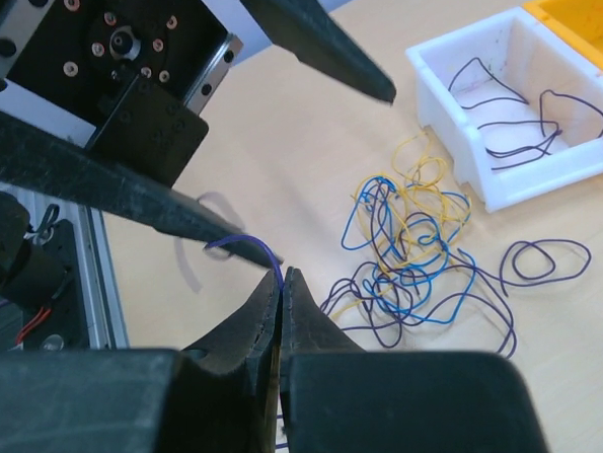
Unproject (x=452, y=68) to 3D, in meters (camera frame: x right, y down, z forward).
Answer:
(0.160, -0.167, 0.422)

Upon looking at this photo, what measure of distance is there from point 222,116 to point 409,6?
1.051 ft

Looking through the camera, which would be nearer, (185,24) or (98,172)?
(98,172)

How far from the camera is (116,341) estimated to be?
40.2 centimetres

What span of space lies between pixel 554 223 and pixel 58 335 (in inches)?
19.59

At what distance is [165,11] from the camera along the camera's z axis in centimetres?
17.0

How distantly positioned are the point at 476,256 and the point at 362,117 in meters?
0.23

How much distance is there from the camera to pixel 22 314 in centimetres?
45.1

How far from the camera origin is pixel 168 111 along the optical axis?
0.18 metres

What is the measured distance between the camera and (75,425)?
30 millimetres

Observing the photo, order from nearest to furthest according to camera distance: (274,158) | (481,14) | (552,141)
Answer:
(552,141)
(274,158)
(481,14)

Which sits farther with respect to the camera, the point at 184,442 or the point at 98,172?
the point at 98,172

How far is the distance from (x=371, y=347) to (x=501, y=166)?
218 millimetres

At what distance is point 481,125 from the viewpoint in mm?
423

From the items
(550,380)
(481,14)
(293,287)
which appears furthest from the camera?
(481,14)

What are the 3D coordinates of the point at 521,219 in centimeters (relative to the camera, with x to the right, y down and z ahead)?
(19.7, -0.6, 35.7)

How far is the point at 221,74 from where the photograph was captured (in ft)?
0.67

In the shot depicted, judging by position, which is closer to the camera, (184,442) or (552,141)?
(184,442)

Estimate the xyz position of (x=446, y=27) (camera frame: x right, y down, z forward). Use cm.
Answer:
(19.5, -26.8, 53.7)

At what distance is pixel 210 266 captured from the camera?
16.73 inches

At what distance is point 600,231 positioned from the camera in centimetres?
33.1

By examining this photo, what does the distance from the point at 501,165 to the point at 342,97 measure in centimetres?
21.8

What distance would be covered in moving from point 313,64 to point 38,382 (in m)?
0.18
